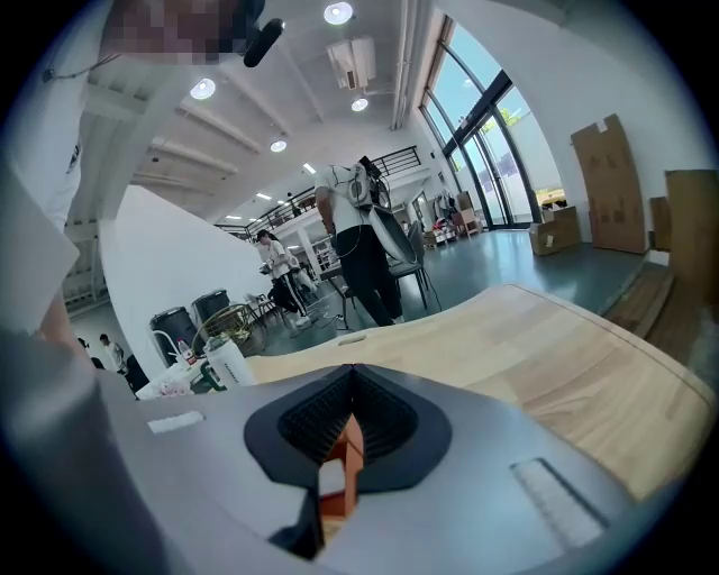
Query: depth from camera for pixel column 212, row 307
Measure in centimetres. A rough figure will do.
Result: 228 cm from the camera.
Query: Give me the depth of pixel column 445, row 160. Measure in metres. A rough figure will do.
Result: Close to 4.16 m.
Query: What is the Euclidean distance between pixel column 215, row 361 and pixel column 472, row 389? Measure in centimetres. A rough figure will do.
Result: Somewhere around 62 cm.
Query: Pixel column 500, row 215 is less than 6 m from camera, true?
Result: yep
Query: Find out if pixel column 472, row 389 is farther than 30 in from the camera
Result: nope
